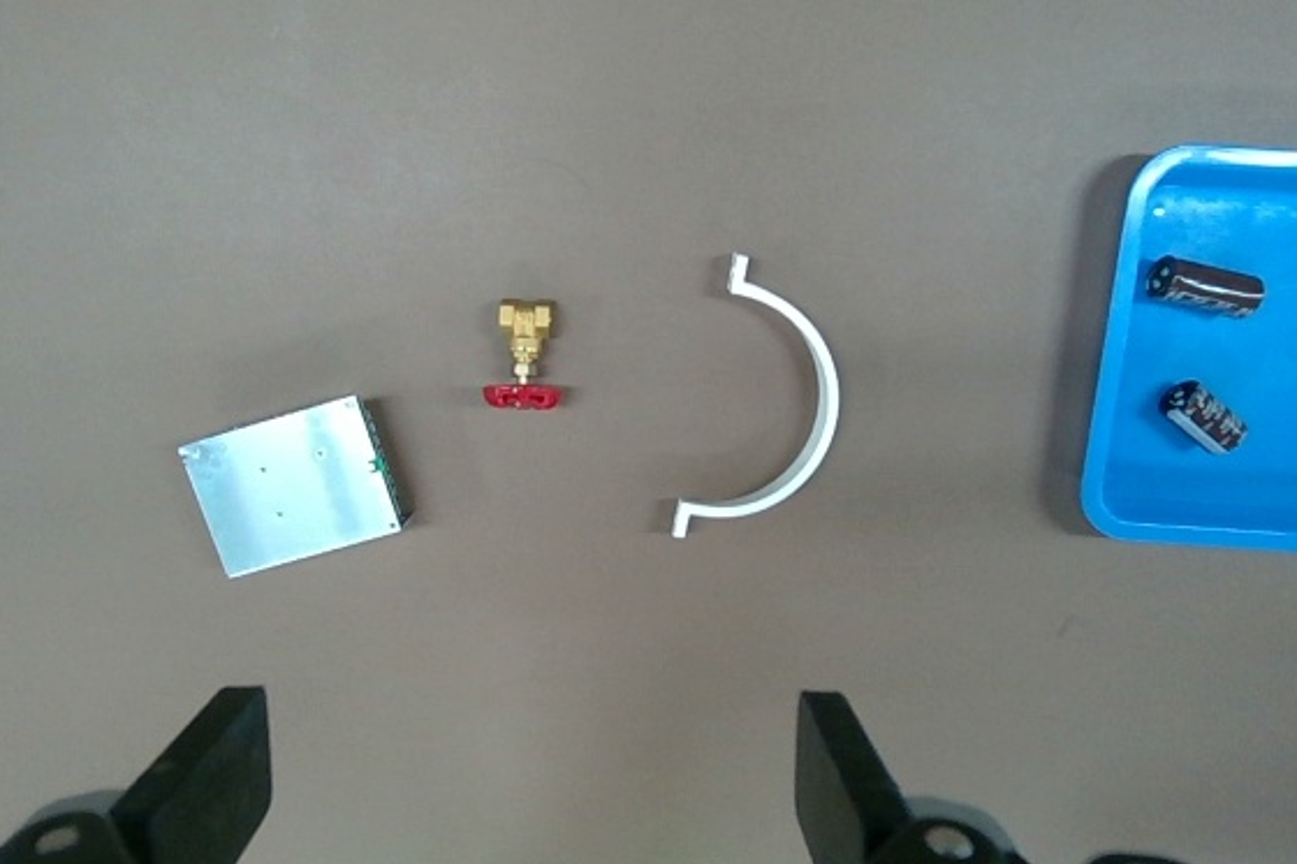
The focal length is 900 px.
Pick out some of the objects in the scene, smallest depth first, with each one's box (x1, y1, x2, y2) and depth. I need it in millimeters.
- black cylindrical capacitor: [1146, 257, 1265, 317], 583 mm
- black cylindrical capacitor: [1160, 380, 1248, 454], 597 mm
- brass valve: [498, 299, 556, 385], 600 mm
- white curved handle: [672, 252, 841, 537], 608 mm
- silver metal box: [181, 396, 410, 577], 610 mm

